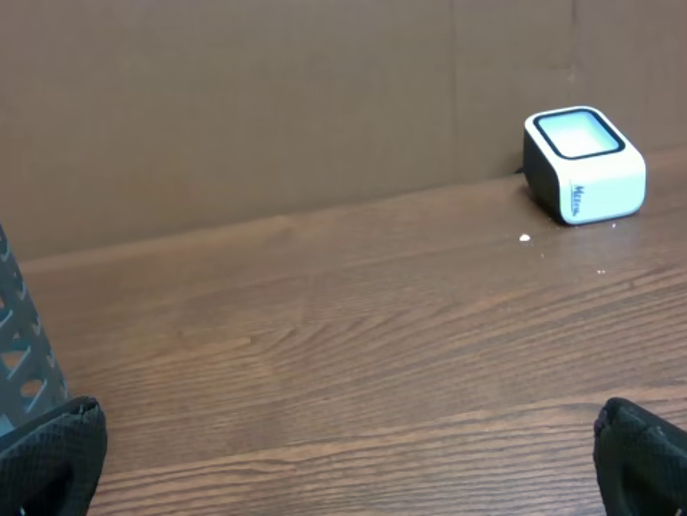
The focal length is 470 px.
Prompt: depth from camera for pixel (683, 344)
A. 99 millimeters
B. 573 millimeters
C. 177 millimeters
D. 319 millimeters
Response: D

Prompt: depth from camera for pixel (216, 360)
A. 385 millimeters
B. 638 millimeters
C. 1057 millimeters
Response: A

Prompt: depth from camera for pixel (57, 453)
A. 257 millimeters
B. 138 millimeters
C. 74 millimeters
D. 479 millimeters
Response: C

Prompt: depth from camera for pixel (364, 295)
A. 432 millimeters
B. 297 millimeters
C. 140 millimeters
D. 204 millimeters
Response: A

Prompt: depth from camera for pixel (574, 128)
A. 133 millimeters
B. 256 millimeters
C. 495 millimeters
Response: C

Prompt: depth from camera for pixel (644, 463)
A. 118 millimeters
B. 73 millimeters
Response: B

